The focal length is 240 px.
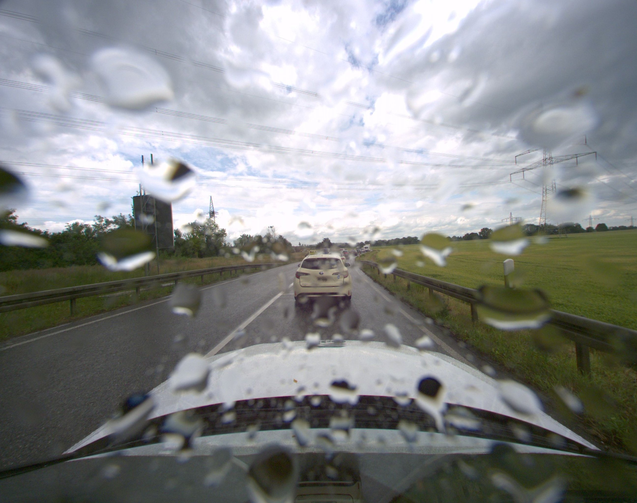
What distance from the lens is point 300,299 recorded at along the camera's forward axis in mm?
6838

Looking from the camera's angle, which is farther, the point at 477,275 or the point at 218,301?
the point at 477,275

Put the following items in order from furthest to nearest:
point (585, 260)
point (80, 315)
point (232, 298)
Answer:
point (585, 260)
point (232, 298)
point (80, 315)

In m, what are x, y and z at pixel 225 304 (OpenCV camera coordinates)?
(-2.91, 1.61, 7.16)

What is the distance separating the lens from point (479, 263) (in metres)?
27.4

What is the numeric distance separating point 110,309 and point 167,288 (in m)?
2.93

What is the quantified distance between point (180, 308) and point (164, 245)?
18.7ft

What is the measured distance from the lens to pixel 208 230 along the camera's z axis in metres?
72.9

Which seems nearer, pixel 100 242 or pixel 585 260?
pixel 585 260

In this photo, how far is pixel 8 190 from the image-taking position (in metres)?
11.0

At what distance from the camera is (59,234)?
134 ft

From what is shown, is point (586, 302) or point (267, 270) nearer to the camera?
point (586, 302)

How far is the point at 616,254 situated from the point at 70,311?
46456mm

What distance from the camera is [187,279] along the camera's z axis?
1226 cm

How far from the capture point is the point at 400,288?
8420 mm

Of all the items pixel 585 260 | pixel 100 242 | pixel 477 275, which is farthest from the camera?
pixel 100 242

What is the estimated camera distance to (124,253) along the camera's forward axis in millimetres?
39629

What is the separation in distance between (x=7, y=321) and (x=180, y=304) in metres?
3.61

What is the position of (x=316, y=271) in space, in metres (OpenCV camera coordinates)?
(-0.17, 0.58, 6.52)

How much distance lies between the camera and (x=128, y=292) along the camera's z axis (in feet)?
30.1

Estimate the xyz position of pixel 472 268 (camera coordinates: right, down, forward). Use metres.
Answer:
(14.14, 1.71, 22.50)

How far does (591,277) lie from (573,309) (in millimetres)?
10022

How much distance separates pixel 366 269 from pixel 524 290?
8.81 m
